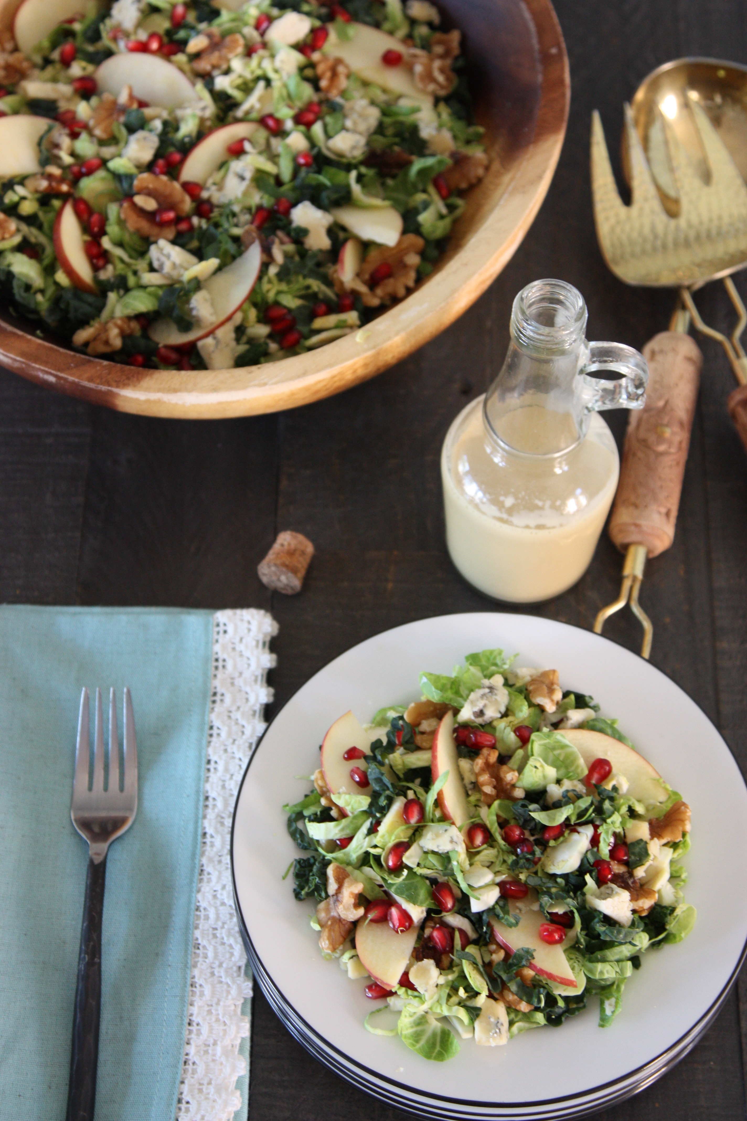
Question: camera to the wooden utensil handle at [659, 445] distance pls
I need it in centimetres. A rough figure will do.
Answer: 66

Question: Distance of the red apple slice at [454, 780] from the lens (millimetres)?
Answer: 563

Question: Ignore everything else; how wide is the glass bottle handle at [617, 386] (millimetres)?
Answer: 28

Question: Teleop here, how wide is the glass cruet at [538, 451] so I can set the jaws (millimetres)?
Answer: 75

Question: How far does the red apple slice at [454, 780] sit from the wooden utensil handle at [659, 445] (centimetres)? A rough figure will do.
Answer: 20

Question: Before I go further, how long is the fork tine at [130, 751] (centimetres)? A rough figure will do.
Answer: 5

